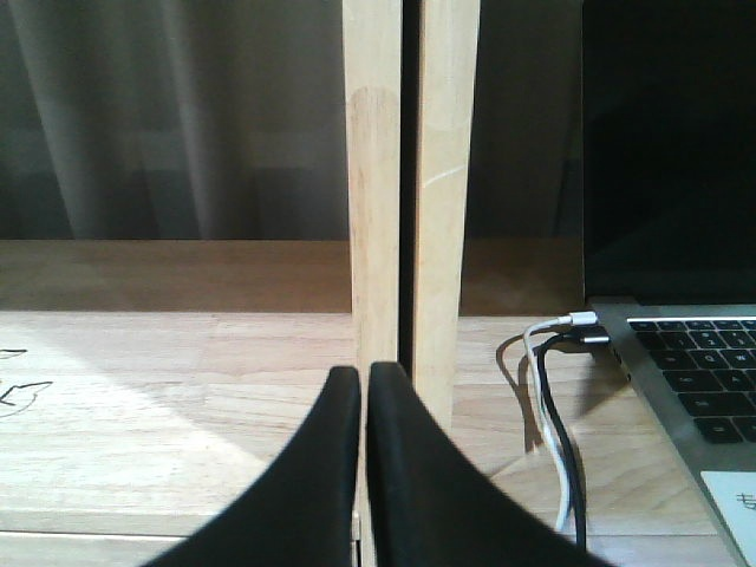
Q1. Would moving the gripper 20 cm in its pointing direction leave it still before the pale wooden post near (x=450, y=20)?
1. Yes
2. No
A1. 2. No

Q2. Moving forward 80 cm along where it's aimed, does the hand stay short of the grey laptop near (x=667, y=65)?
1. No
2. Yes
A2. 1. No

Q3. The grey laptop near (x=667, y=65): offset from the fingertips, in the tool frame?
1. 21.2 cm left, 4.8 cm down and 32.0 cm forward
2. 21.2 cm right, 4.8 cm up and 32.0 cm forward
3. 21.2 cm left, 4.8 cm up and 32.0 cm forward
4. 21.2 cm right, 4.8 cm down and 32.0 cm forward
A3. 2. 21.2 cm right, 4.8 cm up and 32.0 cm forward

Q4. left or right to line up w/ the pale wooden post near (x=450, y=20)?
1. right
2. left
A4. 1. right

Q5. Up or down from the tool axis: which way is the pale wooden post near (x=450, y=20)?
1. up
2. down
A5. 1. up

